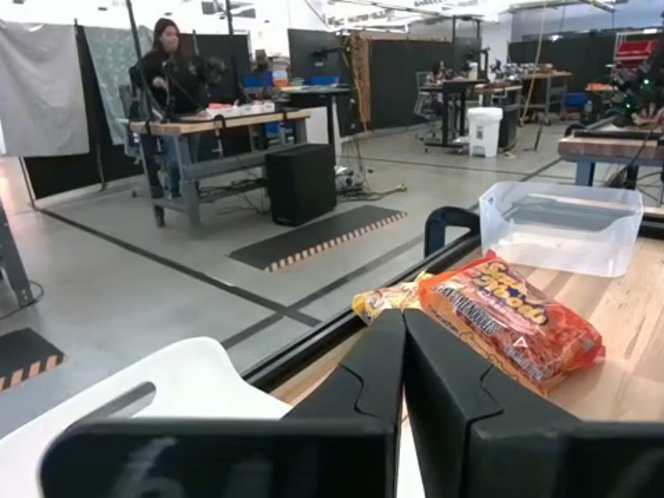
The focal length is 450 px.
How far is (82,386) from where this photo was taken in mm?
1902

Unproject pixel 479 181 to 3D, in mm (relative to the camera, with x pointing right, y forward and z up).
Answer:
(1623, 4826, 737)

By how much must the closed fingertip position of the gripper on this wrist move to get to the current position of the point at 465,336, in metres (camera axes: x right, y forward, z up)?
(0.092, 0.254, -0.052)

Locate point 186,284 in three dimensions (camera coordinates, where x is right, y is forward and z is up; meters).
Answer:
(-0.897, 2.847, -0.219)

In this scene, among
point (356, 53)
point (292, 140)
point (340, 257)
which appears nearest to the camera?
point (340, 257)

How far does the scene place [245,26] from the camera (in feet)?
15.174

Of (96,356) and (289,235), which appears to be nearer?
(96,356)

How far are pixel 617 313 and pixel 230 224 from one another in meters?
3.723

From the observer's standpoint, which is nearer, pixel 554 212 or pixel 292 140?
pixel 554 212

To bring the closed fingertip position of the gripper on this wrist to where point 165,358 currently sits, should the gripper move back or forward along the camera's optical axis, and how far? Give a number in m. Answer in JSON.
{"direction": "forward", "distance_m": 0.191}

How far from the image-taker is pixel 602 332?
1.374ft

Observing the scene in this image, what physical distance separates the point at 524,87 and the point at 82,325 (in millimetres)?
5699

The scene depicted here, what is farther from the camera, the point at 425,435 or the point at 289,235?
the point at 289,235

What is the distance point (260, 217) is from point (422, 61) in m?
3.422

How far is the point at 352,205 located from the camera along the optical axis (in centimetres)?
431.9

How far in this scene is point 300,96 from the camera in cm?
439.6

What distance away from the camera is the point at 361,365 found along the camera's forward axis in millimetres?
74

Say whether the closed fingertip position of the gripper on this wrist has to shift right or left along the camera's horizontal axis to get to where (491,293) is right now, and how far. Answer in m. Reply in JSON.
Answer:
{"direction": "right", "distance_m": 0.123}

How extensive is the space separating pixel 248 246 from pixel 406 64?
12.535 feet

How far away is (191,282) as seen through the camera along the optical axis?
2.865 meters

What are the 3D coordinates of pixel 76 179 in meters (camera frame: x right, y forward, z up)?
(-2.852, 5.230, 0.783)

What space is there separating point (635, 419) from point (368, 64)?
5929 millimetres

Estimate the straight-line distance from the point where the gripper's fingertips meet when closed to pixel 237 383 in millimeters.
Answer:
216

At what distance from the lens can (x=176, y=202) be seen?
386.4 cm

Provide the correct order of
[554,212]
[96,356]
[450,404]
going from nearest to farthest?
[450,404] < [554,212] < [96,356]

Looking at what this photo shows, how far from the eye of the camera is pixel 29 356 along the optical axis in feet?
7.078

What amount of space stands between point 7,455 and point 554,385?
349mm
